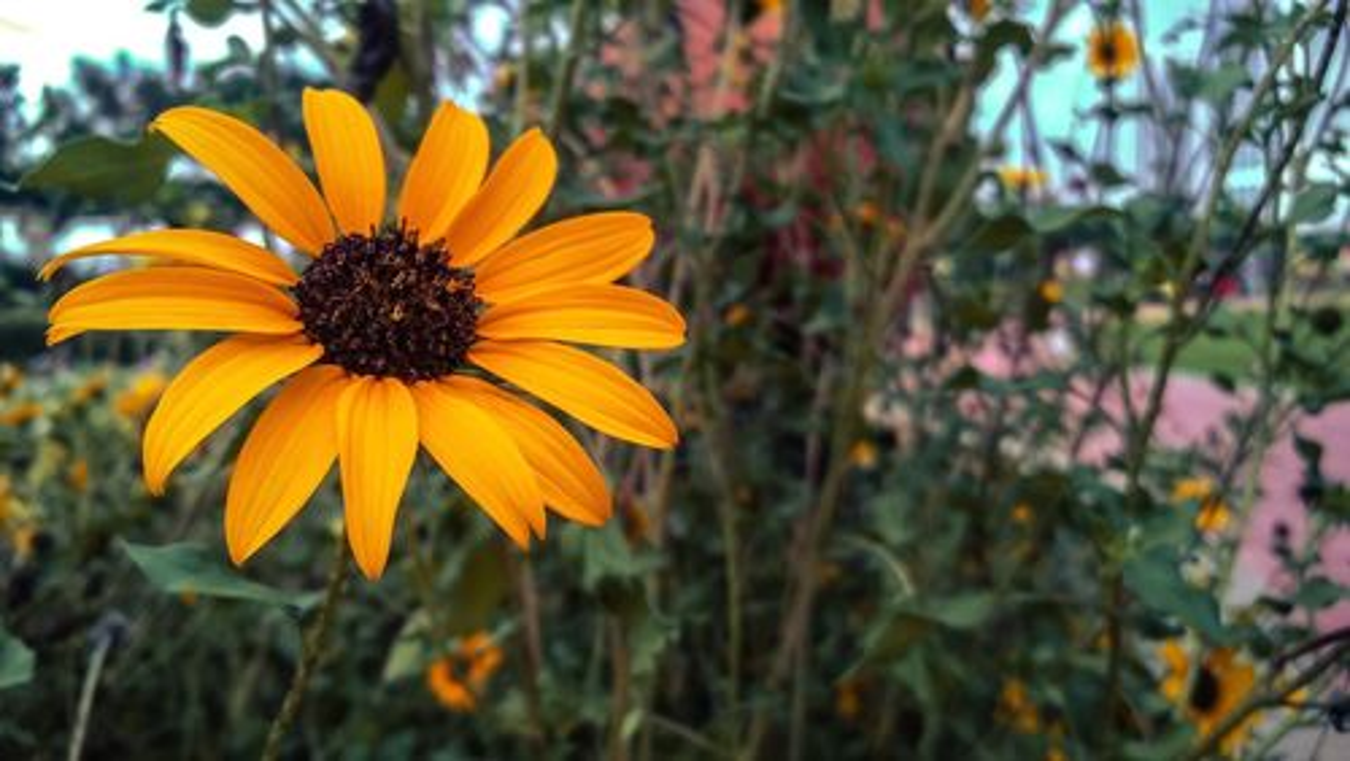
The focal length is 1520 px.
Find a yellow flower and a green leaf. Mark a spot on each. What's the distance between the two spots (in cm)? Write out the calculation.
Yellow flower: at (390, 327), depth ≈ 18.7 cm
Green leaf: at (206, 576), depth ≈ 18.6 cm
Offset in the image plane ≈ 3.8 cm
Depth offset = 18.7 - 18.6 = 0.1 cm
Total distance = √(offset in the image plane² + depth offset²) = √(3.8² + 0.1²) = 3.8 cm
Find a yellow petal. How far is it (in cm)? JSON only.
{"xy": [187, 255], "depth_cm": 16.4}
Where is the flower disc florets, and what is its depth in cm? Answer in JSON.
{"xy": [390, 306], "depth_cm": 19.0}
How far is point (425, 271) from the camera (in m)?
0.194
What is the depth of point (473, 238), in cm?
19.5
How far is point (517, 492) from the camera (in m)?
0.159
